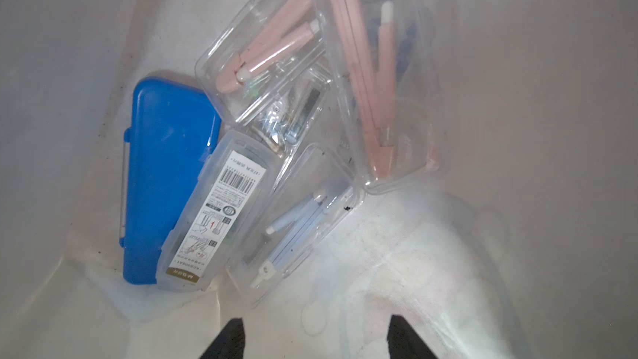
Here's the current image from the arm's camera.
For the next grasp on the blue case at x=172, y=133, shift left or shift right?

Pretty sure it's left.

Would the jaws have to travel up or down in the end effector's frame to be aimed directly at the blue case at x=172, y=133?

Move up.

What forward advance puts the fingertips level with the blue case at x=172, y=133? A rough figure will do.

9 cm ahead.

